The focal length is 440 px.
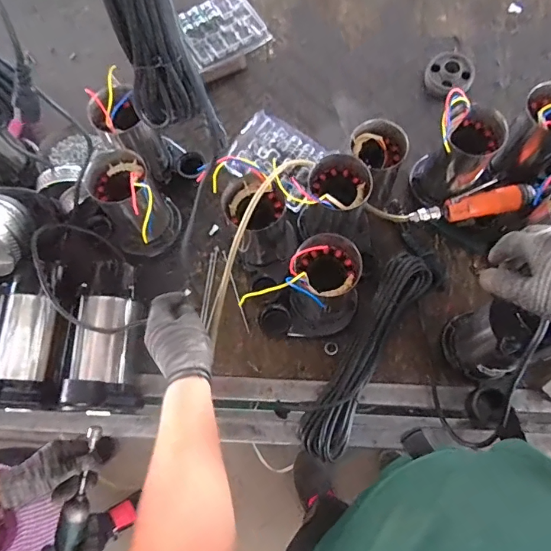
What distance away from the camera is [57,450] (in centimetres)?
62.4

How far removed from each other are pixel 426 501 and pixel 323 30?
0.936 meters

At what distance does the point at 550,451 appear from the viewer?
65.3cm

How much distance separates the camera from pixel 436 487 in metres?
0.373

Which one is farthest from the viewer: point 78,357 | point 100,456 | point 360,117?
point 100,456

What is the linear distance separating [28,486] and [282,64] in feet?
2.888

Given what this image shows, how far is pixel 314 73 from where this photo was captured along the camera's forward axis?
3.060ft

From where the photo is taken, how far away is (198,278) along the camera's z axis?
78.7 centimetres

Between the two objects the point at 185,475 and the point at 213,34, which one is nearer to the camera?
the point at 185,475

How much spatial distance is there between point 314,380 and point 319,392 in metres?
0.022

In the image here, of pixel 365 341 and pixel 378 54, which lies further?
pixel 378 54

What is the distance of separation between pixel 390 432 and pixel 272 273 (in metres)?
0.322

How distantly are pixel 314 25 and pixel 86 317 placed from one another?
76.4cm

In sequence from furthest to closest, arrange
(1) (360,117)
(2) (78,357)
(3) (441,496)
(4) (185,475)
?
1. (1) (360,117)
2. (2) (78,357)
3. (4) (185,475)
4. (3) (441,496)

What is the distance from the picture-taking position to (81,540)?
62.3cm

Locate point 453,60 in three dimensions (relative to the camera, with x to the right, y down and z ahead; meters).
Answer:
(0.355, -0.423, 0.897)

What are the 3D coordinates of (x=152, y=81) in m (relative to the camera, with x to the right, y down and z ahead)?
(-0.124, -0.194, 0.455)

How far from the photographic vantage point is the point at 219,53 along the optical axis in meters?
0.935

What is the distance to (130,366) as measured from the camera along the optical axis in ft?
2.336

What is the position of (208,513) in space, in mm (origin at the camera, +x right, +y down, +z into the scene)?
(-64, 230, 403)

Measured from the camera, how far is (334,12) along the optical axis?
0.984 meters

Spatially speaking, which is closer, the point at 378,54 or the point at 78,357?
the point at 78,357

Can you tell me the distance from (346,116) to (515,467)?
701 mm
